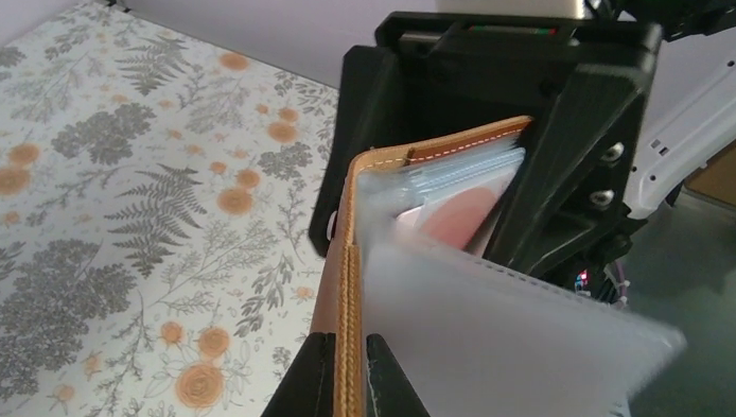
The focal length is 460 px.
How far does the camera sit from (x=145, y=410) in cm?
36.8

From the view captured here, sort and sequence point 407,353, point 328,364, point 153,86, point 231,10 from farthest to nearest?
point 231,10 → point 153,86 → point 407,353 → point 328,364

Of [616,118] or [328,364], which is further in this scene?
[616,118]

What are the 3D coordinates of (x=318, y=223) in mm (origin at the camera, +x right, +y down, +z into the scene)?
(-17, 5, 158)

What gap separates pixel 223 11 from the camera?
0.755 meters

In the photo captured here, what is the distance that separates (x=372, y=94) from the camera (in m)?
0.165

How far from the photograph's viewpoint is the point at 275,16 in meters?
0.750

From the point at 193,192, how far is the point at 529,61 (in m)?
0.456

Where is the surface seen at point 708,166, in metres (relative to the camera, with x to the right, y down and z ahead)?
(0.572, -0.072, 0.802)

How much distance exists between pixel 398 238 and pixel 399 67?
9.5 cm

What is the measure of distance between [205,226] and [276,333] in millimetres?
146

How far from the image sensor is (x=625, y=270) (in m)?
0.657

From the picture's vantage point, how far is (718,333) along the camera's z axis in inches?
24.77

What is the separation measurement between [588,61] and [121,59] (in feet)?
2.207

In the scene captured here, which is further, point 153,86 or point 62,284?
point 153,86

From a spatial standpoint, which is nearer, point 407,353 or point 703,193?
point 407,353

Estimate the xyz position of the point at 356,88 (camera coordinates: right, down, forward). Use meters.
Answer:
(-0.004, -0.044, 0.169)

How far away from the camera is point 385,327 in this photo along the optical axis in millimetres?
102

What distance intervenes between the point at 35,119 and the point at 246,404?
16.64 inches

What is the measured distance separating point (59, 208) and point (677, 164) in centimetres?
61.3

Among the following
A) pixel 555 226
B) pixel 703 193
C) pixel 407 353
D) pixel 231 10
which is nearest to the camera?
pixel 407 353

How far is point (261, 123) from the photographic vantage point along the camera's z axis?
2.083 ft

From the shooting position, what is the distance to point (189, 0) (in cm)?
75.2
